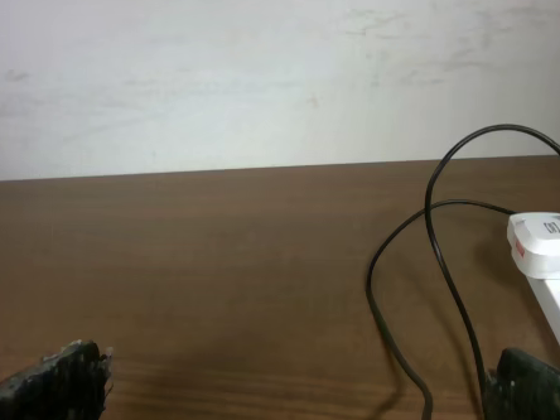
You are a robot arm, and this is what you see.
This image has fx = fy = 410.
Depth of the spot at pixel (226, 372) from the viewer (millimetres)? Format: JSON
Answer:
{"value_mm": 311}
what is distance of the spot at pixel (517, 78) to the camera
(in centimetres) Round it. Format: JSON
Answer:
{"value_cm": 53}
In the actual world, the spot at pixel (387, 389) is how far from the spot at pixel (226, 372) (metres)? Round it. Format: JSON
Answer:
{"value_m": 0.12}
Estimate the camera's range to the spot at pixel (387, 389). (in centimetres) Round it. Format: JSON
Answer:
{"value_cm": 28}
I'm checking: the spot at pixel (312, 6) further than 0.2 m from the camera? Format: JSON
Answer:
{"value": true}
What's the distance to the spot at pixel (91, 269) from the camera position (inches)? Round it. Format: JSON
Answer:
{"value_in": 18}
